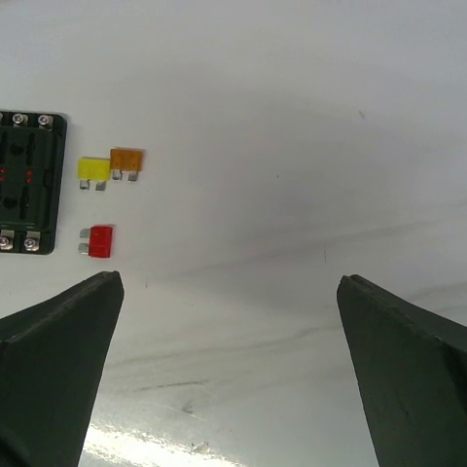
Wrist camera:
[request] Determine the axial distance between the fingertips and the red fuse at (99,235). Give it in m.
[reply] approximately 0.063 metres
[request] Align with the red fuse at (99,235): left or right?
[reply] left
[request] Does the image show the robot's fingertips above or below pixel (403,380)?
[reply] above
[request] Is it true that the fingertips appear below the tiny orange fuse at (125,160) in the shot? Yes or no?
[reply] yes
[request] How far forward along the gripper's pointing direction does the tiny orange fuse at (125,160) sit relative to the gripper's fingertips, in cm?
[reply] approximately 10.2 centimetres
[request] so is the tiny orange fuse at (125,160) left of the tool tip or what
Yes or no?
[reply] yes
